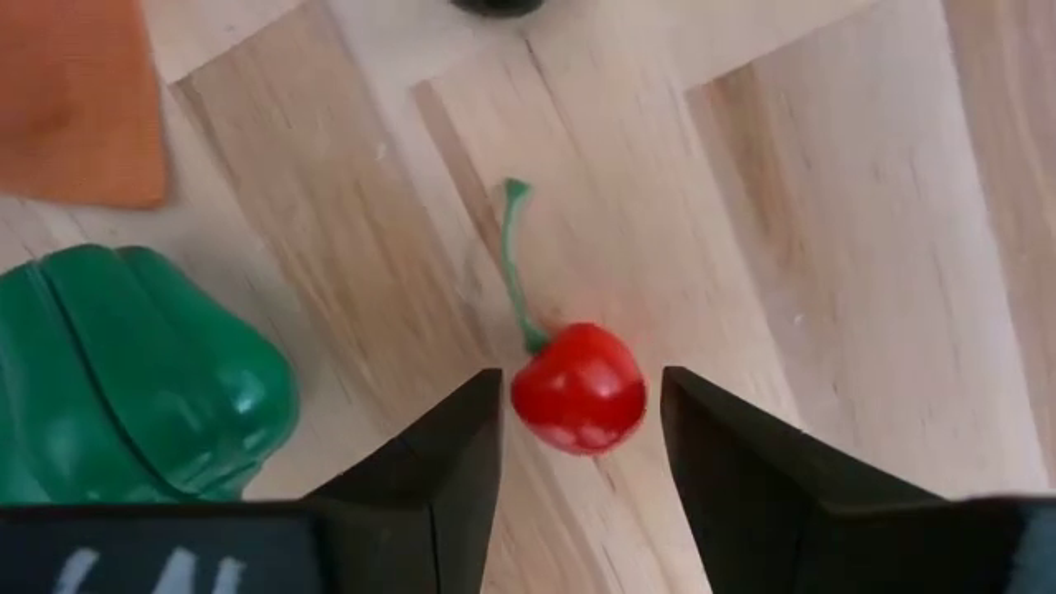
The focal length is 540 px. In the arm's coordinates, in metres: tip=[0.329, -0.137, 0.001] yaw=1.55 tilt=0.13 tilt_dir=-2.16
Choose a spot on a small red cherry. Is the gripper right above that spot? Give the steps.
Small red cherry: at (576, 388)
Where the gripper would land: (590, 387)
Offset right in the image ≈ -0.002 m
Offset up in the image ≈ 0.001 m
Image right, in the arm's axes = (cos(yaw), sin(yaw)) = (cos(1.55), sin(1.55)) = (0.021, 1.000)
Image up, in the arm's axes = (-sin(yaw), cos(yaw)) = (-1.000, 0.021)
Move = offset right · image right + offset up · image up = -0.002 · (0.021, 1.000) + 0.001 · (-1.000, 0.021) = (-0.001, -0.002) m
New position = tip + move = (0.329, -0.137) + (-0.001, -0.002) = (0.328, -0.139) m
Length of the move = √((-0.001)² + (-0.002)²) = 0.002 m
Lined up (within 0.02 m)? 0.002 < 0.02, so yes
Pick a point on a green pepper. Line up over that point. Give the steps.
Green pepper: at (134, 380)
Where the gripper would land: (590, 387)
Offset right in the image ≈ -0.074 m
Offset up in the image ≈ 0.010 m
Image right, in the arm's axes = (cos(yaw), sin(yaw)) = (cos(1.55), sin(1.55)) = (0.021, 1.000)
Image up, in the arm's axes = (-sin(yaw), cos(yaw)) = (-1.000, 0.021)
Move = offset right · image right + offset up · image up = -0.074 · (0.021, 1.000) + 0.010 · (-1.000, 0.021) = (-0.012, -0.074) m
New position = tip + move = (0.329, -0.137) + (-0.012, -0.074) = (0.317, -0.211) m
Length of the move = √((-0.012)² + (-0.074)²) = 0.075 m
Lined up already (within 0.02 m)? 0.075 ≥ 0.02, so no
